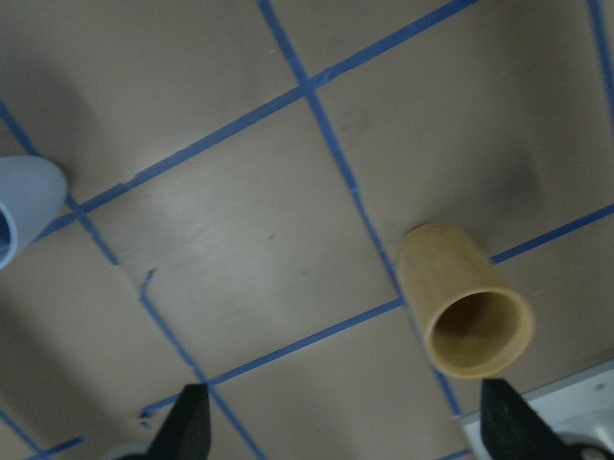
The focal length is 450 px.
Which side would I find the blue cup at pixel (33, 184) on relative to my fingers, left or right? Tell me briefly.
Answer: The blue cup at pixel (33, 184) is positioned to the gripper's left.
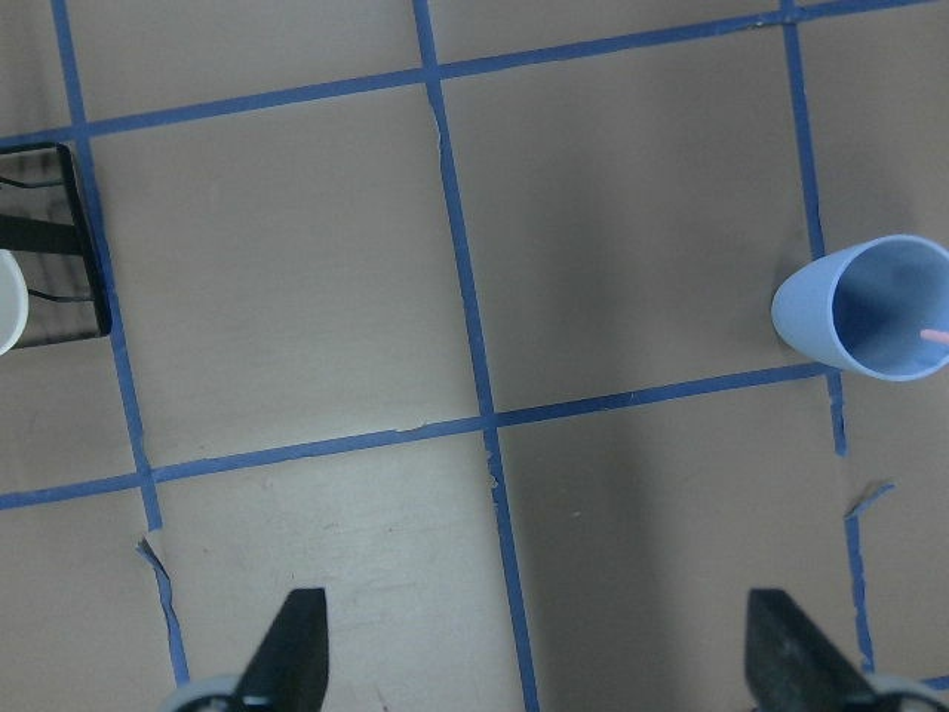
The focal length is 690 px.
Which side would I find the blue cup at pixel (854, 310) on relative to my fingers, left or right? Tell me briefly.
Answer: The blue cup at pixel (854, 310) is positioned to the gripper's right.
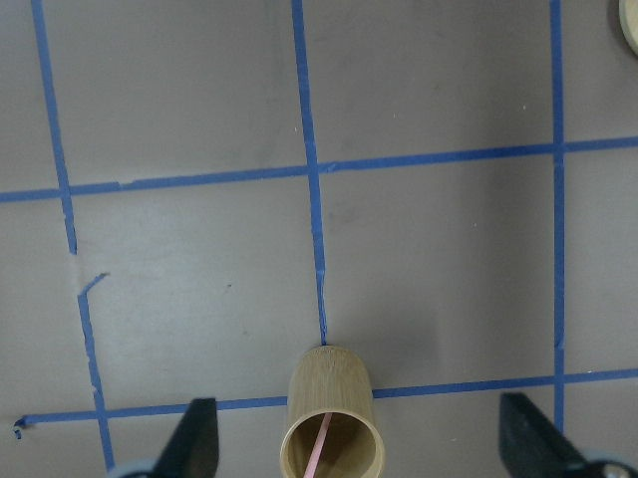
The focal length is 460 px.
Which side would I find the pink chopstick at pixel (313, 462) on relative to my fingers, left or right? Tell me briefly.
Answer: The pink chopstick at pixel (313, 462) is positioned to the gripper's left.
